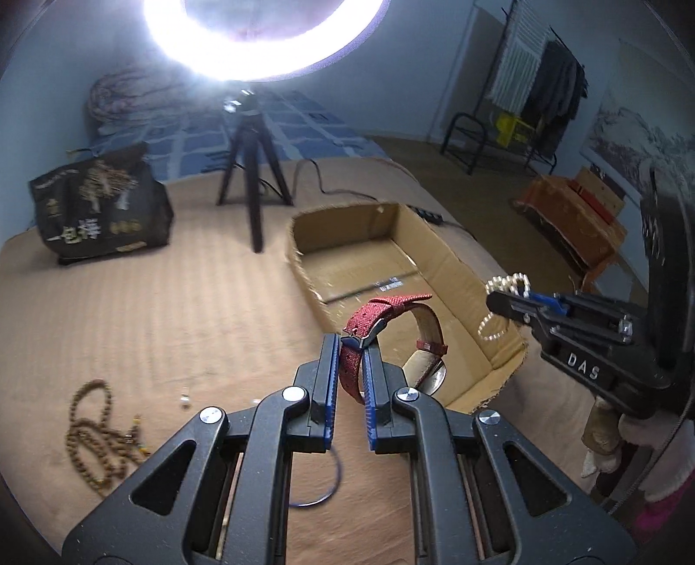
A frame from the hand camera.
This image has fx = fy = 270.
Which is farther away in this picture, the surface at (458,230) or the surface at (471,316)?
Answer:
The surface at (458,230).
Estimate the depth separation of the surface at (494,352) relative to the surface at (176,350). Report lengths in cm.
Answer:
4.5 cm.
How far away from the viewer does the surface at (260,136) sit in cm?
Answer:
29.0 cm.
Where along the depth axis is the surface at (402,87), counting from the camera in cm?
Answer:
150.7 cm.
